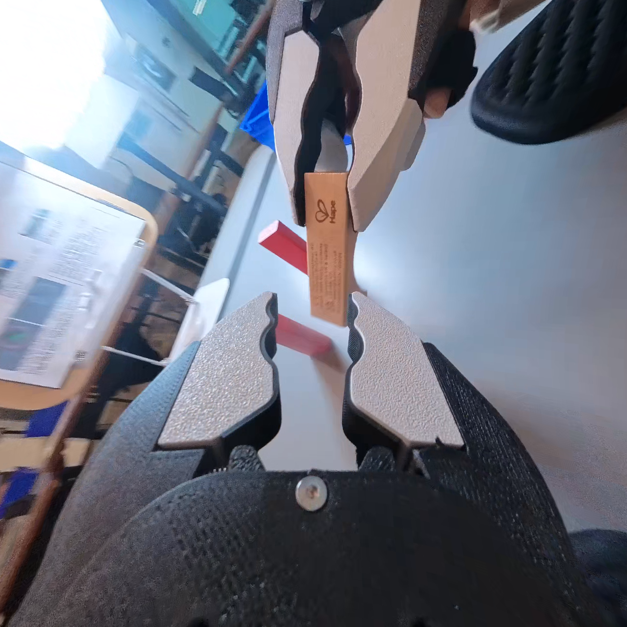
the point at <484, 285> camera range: 19 cm.
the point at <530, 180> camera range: 19 cm.
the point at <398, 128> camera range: 11 cm.
